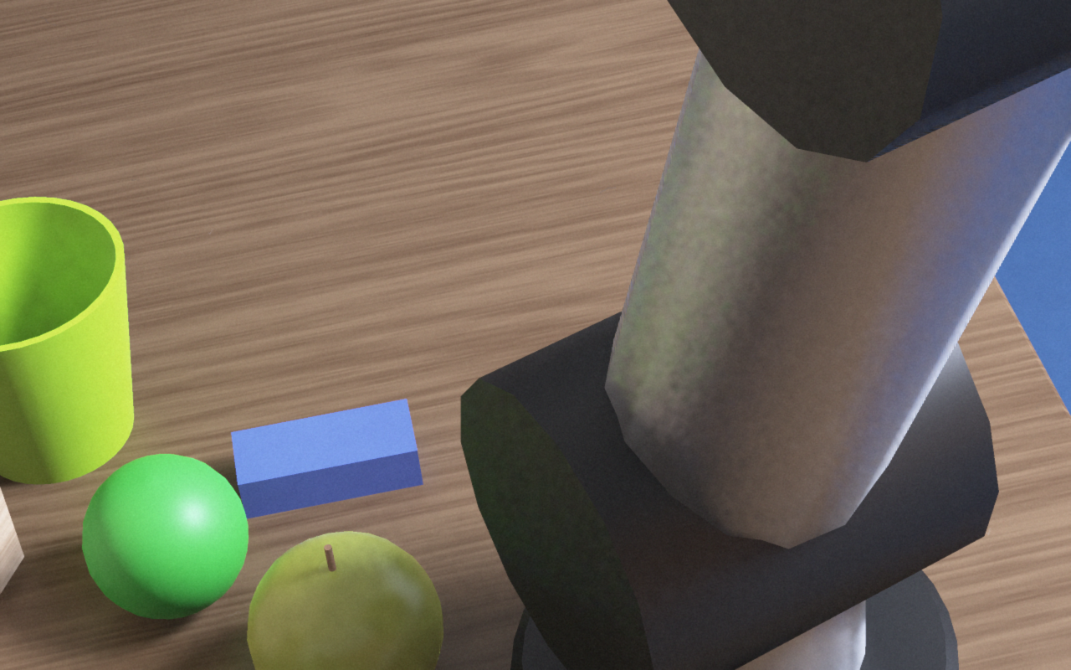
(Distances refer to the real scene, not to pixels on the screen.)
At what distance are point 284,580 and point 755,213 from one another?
29.9 cm

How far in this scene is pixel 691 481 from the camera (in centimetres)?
62.9

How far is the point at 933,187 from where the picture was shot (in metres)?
0.489

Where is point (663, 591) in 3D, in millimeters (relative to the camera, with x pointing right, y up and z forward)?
(34, -68, 639)

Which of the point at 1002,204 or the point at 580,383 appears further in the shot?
the point at 580,383

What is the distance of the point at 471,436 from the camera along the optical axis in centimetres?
70.9

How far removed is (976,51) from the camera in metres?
0.396

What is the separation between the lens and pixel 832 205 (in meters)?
0.501

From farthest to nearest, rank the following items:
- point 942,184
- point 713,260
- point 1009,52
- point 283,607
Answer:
1. point 283,607
2. point 713,260
3. point 942,184
4. point 1009,52

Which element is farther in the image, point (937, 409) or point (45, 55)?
point (45, 55)

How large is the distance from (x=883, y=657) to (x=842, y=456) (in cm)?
16.4

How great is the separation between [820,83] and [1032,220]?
160.0 centimetres

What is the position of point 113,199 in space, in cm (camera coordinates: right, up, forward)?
(-17.8, 5.7, 101.1)

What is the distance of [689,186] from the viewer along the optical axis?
543mm

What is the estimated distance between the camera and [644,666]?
0.653 meters

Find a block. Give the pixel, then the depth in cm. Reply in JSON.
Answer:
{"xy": [326, 458], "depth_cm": 86.2}

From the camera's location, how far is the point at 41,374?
0.842 metres

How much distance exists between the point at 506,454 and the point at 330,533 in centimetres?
12.0
